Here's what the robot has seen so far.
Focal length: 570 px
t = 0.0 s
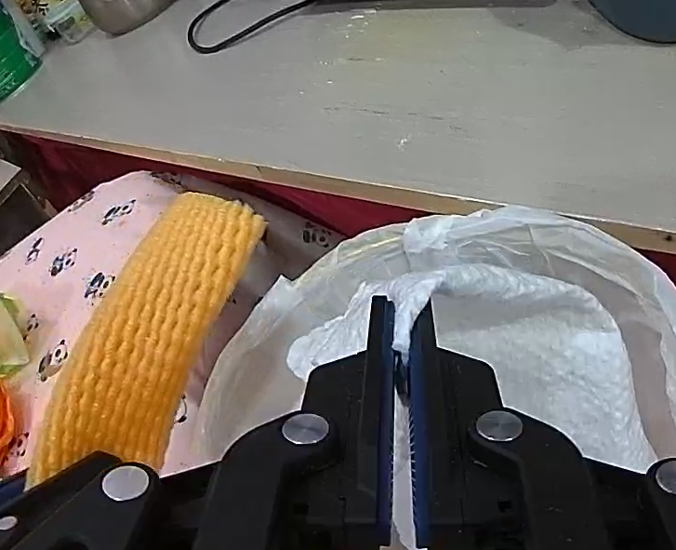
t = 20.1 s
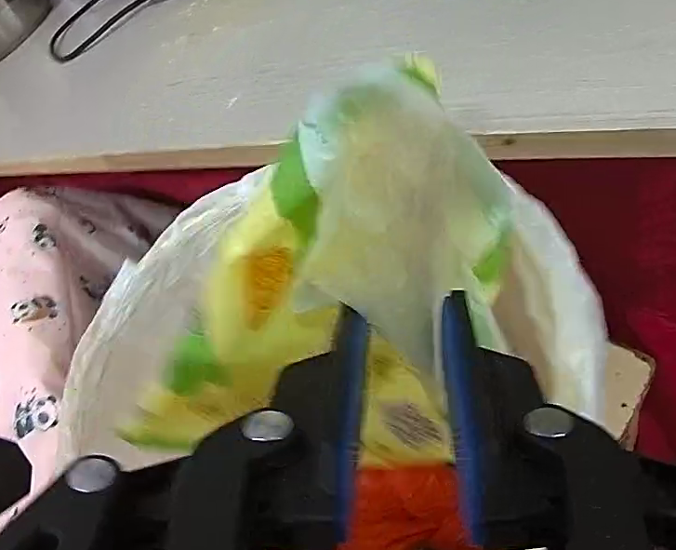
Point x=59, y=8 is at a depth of 72.6 centimetres.
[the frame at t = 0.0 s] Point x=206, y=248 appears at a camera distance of 18.4 centimetres.
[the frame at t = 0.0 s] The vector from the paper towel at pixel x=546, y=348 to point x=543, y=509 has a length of 8.6 centimetres.
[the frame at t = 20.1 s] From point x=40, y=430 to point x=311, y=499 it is 28.1 centimetres.
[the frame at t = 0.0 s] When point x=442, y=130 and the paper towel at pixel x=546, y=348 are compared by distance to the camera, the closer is the paper towel at pixel x=546, y=348.
